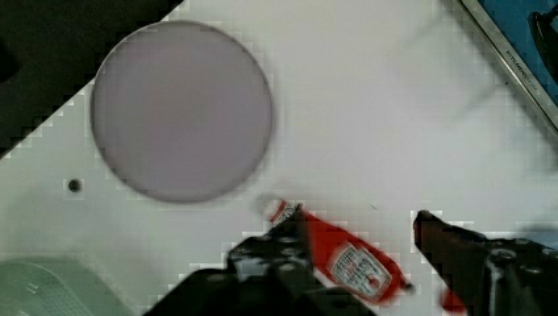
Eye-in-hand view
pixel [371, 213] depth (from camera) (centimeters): 49.1
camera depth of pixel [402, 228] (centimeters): 49.1
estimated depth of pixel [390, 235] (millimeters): 491
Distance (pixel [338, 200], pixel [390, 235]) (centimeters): 7.4
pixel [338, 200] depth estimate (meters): 0.491
